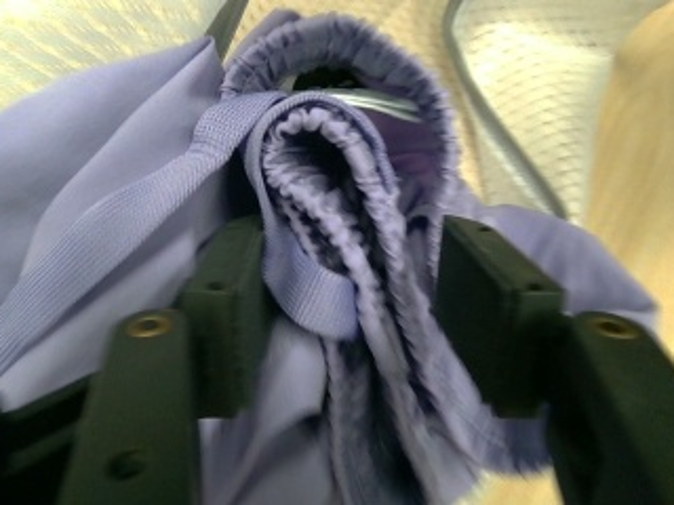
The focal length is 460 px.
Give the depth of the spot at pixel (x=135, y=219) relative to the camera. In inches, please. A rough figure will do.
Around 4 in

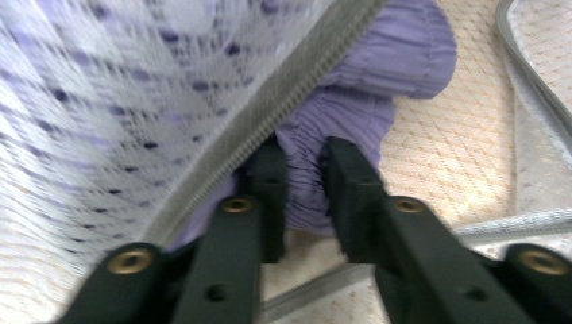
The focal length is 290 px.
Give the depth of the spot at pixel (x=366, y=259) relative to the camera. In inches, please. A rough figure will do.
Around 3 in

